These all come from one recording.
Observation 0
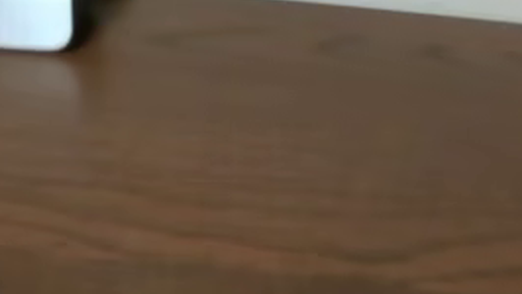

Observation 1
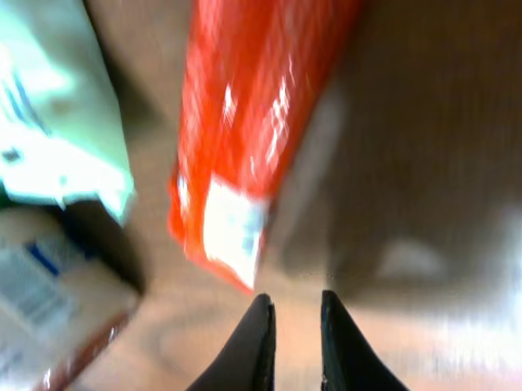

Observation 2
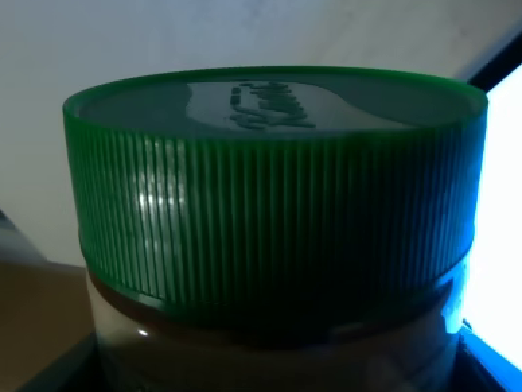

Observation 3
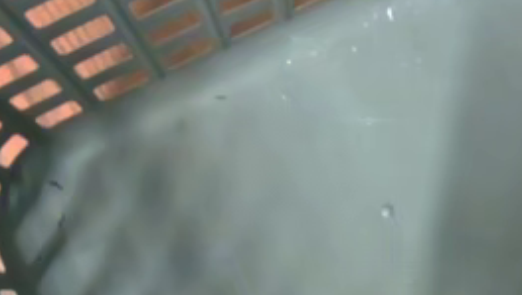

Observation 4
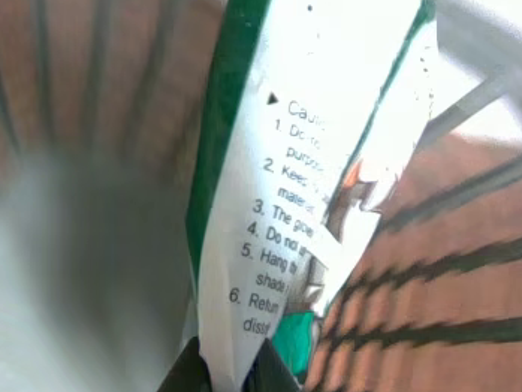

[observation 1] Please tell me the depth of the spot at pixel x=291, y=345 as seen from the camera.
Roughly 12.2 cm from the viewpoint.
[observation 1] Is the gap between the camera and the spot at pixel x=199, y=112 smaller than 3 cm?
No
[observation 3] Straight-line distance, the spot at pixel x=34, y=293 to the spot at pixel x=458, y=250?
It's about 21.5 cm.
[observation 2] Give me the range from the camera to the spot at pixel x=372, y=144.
Approximately 5.3 cm.
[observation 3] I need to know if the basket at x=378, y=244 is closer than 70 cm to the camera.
Yes
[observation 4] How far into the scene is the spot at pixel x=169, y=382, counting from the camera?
Looks like 7.3 cm.
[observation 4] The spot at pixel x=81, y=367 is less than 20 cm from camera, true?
No
